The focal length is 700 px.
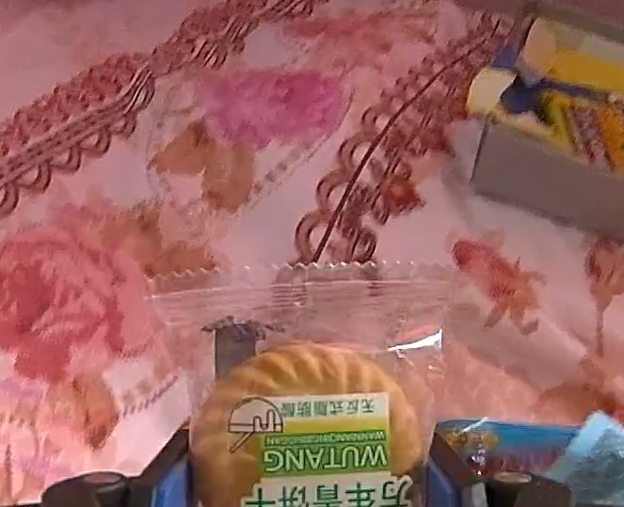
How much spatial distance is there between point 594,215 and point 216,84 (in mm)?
214

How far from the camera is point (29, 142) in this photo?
342 millimetres

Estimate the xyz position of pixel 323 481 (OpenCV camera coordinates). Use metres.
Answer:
(0.002, 0.043, 0.126)

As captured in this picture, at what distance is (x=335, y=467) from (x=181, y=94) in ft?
0.949

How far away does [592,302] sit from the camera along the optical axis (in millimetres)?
302

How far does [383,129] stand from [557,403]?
15.7 centimetres

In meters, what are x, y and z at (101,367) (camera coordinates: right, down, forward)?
(-0.079, 0.042, 0.252)

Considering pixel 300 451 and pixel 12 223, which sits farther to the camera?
pixel 12 223

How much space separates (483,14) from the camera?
0.528 m

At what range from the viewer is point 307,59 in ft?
1.321

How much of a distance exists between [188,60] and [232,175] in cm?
14.7

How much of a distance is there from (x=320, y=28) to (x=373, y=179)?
169mm

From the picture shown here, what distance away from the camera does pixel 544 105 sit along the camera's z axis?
1.320 ft

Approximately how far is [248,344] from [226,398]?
1.1cm

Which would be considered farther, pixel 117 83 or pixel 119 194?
pixel 117 83

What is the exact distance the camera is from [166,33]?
1.543 ft

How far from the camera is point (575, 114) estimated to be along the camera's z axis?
0.390 meters

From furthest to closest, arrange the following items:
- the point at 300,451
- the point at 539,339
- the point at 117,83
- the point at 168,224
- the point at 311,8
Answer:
the point at 311,8
the point at 117,83
the point at 168,224
the point at 539,339
the point at 300,451

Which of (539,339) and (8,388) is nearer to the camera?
(8,388)

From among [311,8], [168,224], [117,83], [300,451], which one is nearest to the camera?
[300,451]

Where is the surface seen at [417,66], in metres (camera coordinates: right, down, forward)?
(0.064, -0.114, 0.411)

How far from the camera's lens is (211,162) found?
1.143 ft

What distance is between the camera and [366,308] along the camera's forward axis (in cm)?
14.2
